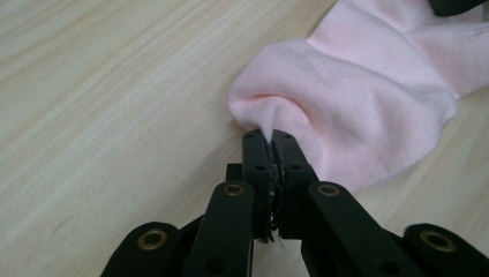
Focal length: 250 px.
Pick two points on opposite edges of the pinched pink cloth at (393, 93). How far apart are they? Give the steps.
Real size ≈ 6.8 cm
Opposite edges: (316, 29), (441, 133)
Apparent size = sqrt((441 - 316)^2 + (133 - 29)^2) = 163 px
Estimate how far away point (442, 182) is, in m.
0.122
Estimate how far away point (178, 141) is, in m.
0.117
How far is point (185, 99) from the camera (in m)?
0.123
